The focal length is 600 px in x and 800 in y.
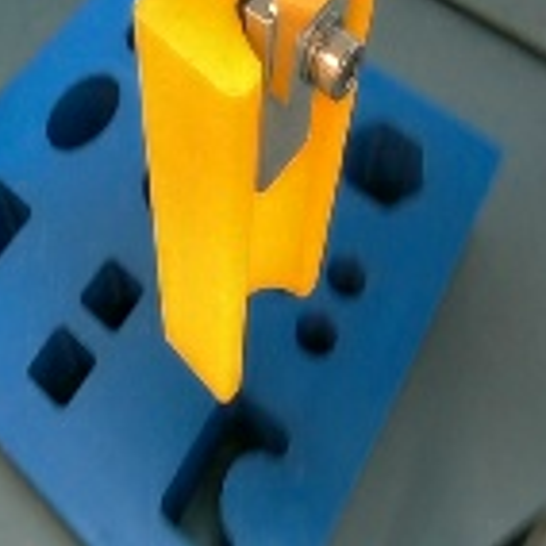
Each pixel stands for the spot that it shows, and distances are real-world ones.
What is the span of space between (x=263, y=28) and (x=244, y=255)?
46 millimetres

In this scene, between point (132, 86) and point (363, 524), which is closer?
point (363, 524)

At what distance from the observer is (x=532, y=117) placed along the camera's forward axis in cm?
39.1

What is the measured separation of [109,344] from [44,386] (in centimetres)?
3.6

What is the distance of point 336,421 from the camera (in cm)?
25.0

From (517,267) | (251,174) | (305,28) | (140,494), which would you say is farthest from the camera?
(517,267)

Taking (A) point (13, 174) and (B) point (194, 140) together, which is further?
(A) point (13, 174)

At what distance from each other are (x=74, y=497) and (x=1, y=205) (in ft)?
0.419

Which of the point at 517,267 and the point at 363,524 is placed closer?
the point at 363,524

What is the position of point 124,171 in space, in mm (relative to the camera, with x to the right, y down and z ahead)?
(-74, -38, 290)

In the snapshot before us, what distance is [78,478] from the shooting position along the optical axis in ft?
0.756

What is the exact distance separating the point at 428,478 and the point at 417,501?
0.035 ft

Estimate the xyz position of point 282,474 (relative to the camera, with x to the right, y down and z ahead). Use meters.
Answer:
(0.003, 0.059, 0.239)

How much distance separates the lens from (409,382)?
0.314m

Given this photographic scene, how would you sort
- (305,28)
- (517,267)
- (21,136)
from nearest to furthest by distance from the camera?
(305,28) → (21,136) → (517,267)

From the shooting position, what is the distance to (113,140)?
0.297 metres

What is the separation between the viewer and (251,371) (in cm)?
25.5

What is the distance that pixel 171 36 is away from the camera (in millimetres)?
111

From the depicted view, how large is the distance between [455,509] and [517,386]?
2.40 inches

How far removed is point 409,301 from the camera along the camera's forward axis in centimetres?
27.5

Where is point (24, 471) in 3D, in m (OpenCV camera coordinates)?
(-0.098, 0.059, 0.230)

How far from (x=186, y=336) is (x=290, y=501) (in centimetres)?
8.4

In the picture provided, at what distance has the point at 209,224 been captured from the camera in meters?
0.135
